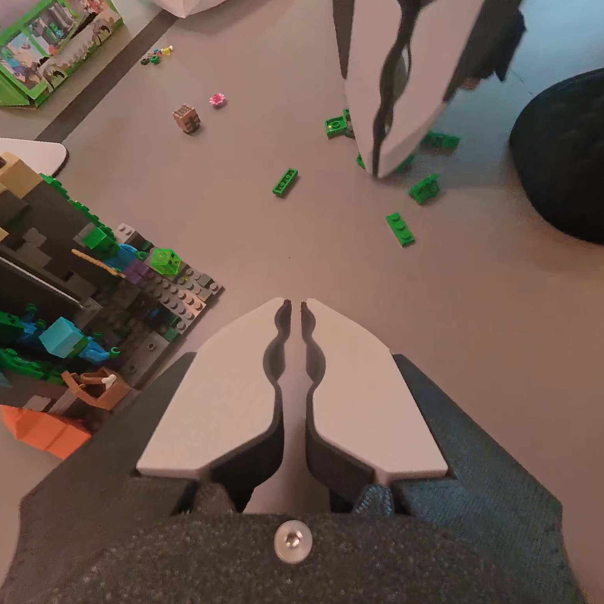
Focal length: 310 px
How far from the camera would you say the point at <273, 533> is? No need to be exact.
~5 centimetres
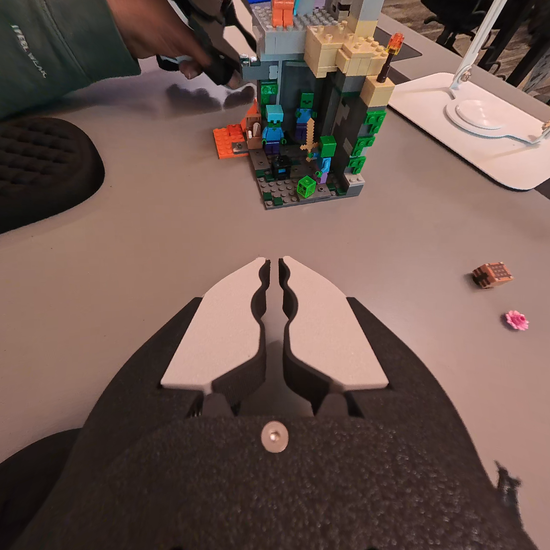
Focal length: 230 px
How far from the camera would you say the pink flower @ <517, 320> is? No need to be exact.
~17 centimetres
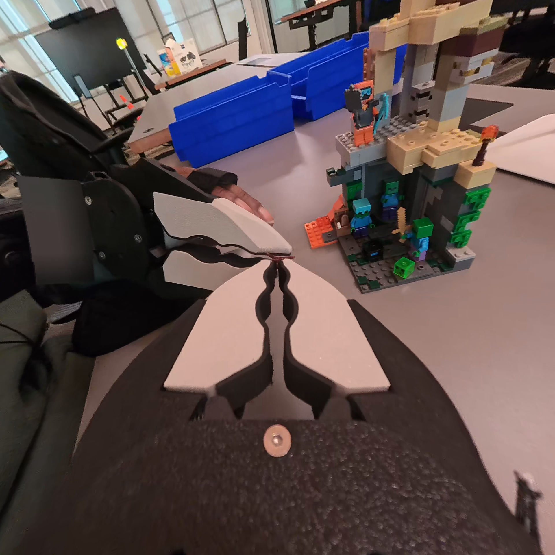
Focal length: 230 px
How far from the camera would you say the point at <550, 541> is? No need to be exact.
~11 centimetres
